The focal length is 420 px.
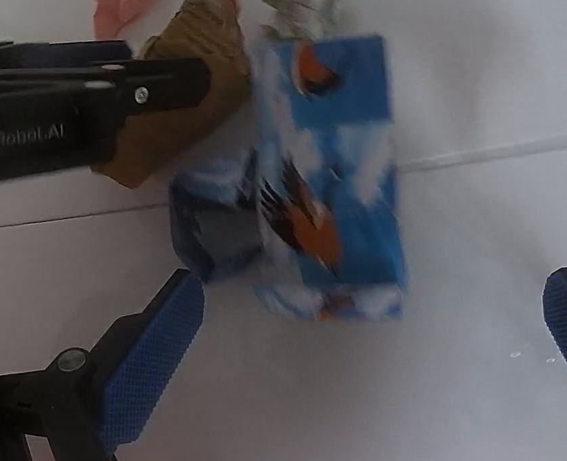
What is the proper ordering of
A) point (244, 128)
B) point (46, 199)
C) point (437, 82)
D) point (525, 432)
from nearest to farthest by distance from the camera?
point (525, 432), point (437, 82), point (244, 128), point (46, 199)

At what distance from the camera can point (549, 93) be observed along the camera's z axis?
14.5 centimetres

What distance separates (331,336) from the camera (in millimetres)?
159

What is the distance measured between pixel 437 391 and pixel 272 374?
2.56 inches

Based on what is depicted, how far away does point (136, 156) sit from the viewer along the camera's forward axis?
0.17m

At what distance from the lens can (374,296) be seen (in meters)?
0.14

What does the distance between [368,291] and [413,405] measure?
53 millimetres

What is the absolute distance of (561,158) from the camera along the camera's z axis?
140 millimetres

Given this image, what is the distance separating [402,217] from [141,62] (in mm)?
113

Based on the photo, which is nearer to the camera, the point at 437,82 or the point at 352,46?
the point at 352,46

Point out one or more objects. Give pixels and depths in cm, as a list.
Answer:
- bag (225, 70): 15.9 cm

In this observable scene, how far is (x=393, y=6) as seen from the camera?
6.86 inches

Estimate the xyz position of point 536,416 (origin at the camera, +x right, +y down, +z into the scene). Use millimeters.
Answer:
(92, 78, 129)

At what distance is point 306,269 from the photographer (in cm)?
14.1

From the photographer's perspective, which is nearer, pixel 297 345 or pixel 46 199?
pixel 297 345

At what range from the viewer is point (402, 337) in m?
0.15

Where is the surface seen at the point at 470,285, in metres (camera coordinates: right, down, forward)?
(0.069, 0.023, 0.146)

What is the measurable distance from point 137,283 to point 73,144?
0.10 meters
